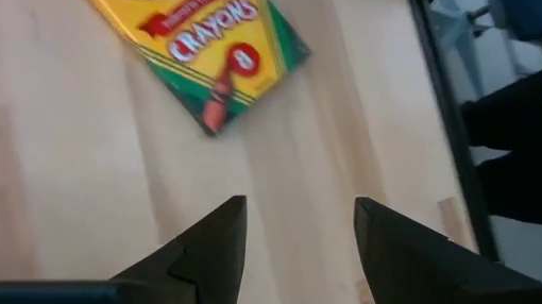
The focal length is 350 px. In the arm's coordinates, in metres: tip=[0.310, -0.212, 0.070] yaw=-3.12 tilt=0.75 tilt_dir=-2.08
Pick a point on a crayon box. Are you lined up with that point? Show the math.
Crayon box: at (198, 19)
Where the gripper would land if lowered vertically: (239, 222)
Error right in the picture ≈ -0.028 m
Error up in the picture ≈ 0.093 m
Picture right, in the arm's axes = (cos(yaw), sin(yaw)) = (cos(-3.12), sin(-3.12)) = (-1.000, -0.022)
Picture up, in the arm's axes = (-sin(yaw), cos(yaw)) = (0.022, -1.000)
Move = error right × picture right + error up × picture up = -0.028 × (-1.000, -0.022) + 0.093 × (0.022, -1.000) = (0.030, -0.092) m
Goal = tip + move = (0.310, -0.212) + (0.030, -0.092) = (0.340, -0.304) m
Length of the move = √(0.030² + (-0.092)²) = 0.097 m
Lined up (within 0.02 m)? 0.097 ≥ 0.02, so no
